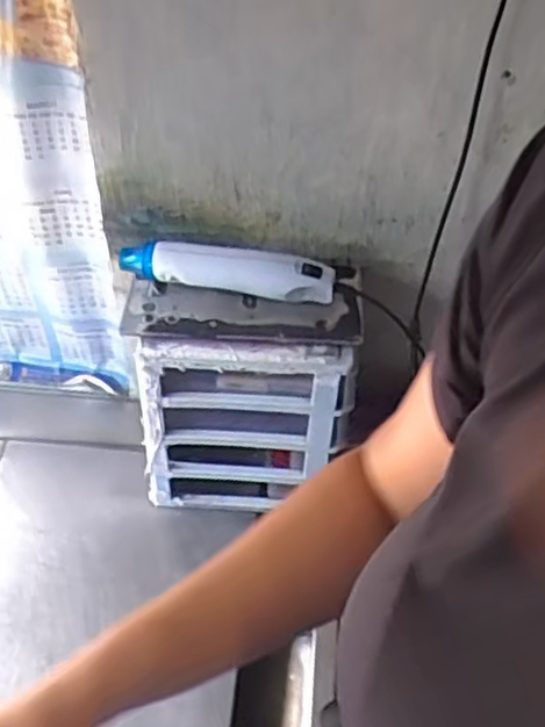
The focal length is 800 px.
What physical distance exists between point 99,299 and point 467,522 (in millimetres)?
771

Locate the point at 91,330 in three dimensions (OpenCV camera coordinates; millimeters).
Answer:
(-230, -42, 1013)

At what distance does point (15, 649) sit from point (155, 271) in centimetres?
42.2

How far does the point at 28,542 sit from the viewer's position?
91.6 cm

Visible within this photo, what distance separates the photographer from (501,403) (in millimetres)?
279

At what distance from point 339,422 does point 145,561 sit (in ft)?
0.926

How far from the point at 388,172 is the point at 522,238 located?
528 mm

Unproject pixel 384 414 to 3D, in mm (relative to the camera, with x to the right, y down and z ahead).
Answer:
(130, 59, 949)

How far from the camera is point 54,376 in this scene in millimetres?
1078

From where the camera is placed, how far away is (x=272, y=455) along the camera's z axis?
35.09 inches

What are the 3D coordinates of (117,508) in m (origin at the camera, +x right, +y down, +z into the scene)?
(-0.186, 0.174, 0.958)

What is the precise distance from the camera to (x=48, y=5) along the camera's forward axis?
730mm

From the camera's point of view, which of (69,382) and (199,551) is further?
(69,382)

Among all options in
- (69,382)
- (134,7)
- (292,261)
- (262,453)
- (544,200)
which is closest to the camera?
(544,200)

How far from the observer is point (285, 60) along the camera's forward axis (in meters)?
0.709

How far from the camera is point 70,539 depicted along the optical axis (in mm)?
924

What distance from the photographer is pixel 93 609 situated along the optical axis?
87.0 centimetres

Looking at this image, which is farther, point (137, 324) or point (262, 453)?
point (262, 453)

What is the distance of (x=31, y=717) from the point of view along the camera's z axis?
14.83 inches

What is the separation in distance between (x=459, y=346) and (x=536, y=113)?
491 mm

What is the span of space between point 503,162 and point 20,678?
70.0cm

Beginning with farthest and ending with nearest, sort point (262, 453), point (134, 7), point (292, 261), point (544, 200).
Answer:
point (262, 453), point (292, 261), point (134, 7), point (544, 200)

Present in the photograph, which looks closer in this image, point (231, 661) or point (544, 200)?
point (544, 200)
